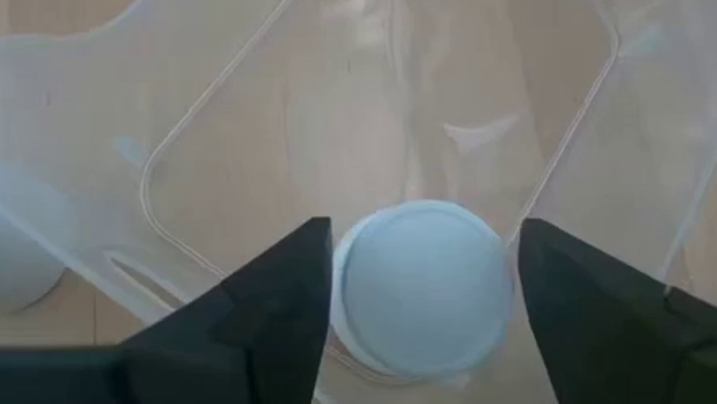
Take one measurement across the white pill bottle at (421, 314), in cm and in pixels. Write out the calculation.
Actual size ≈ 3.6 cm
Edges: (421, 201), (421, 380)
Size in pixels = 380 - 201 = 179 px
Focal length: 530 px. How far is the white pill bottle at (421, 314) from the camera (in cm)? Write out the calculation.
Depth = focal length * actual size / size in pixels = 530 * 3.6 / 179 = 10.7 cm
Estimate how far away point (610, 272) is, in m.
0.083
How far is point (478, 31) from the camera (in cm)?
21.1
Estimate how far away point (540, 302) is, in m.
0.096
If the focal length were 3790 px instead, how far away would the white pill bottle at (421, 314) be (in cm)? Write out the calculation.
Depth = focal length * actual size / size in pixels = 3790 * 3.6 / 179 = 76.2 cm
